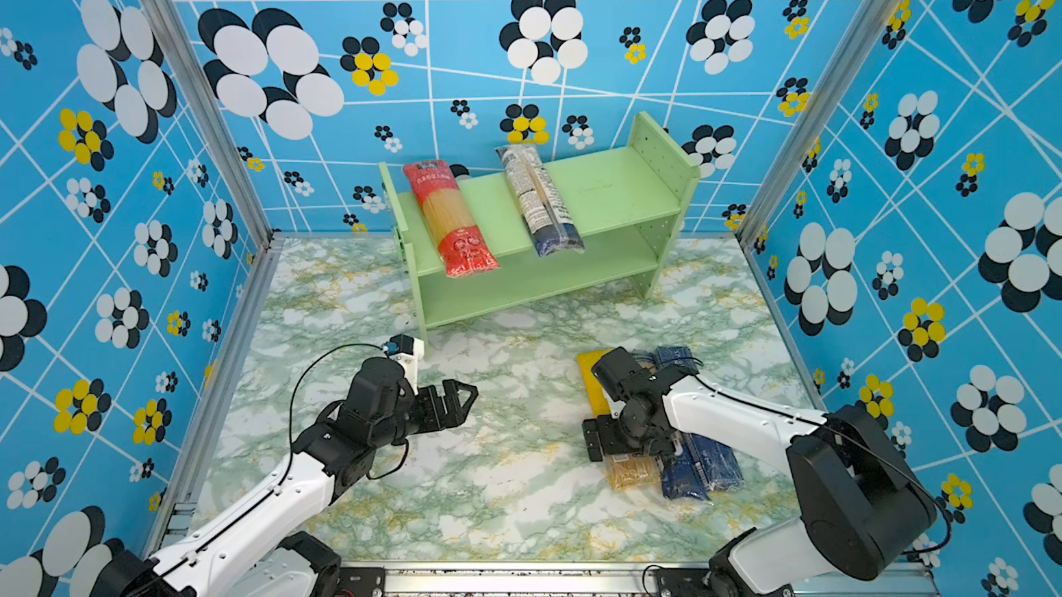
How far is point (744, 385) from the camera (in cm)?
97.1
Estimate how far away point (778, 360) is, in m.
1.01
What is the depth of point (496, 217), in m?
0.86
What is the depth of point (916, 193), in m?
0.79
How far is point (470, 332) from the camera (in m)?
1.05
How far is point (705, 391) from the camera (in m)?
0.60
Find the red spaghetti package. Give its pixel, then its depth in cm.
(465, 248), 76.8 cm
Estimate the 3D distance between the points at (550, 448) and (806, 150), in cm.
79.5
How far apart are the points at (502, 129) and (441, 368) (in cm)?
50.8
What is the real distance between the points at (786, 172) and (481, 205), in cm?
69.0
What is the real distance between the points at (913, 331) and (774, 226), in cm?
42.9
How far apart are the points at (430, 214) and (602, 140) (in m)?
0.46
